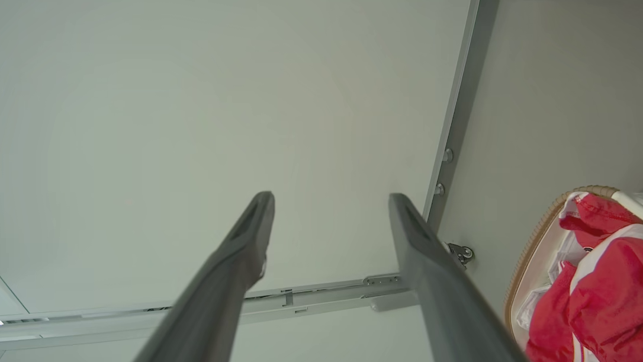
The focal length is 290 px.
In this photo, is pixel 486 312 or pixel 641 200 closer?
pixel 486 312

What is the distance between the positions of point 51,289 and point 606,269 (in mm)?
1153

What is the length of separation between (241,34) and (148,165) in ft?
1.152

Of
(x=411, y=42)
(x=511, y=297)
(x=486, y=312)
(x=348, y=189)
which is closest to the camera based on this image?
(x=486, y=312)

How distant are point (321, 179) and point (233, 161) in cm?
22.0

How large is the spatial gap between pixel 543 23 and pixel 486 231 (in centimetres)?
45.2

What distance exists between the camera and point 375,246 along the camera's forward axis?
35.03 inches

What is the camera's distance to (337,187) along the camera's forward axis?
2.492 feet

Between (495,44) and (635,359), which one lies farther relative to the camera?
(495,44)

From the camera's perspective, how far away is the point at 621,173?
0.398 meters

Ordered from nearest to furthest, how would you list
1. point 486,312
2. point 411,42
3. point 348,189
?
point 486,312, point 411,42, point 348,189

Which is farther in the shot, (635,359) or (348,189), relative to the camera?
(348,189)

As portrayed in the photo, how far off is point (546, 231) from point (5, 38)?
928mm

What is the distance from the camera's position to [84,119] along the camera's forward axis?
0.571 metres

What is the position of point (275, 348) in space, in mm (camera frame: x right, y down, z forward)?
(-114, 419, 725)

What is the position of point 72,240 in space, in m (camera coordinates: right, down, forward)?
(-0.614, 0.147, 0.698)

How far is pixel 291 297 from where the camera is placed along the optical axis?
2.990 ft

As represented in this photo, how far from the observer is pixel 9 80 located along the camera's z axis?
0.512 m

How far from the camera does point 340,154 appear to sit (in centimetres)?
71.3

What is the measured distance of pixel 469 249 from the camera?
751 millimetres

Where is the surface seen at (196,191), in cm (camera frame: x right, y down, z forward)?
(-30.0, 2.6, 69.8)

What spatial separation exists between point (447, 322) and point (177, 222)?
77.0 centimetres

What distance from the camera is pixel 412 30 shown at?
58.9cm
